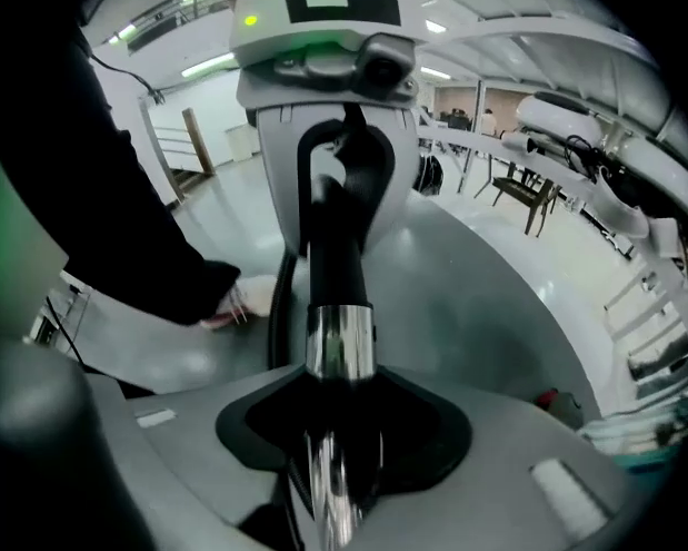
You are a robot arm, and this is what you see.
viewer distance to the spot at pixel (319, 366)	3.1 inches.
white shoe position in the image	(250, 299)
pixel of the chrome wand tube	(340, 342)
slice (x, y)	Can't see any slice.
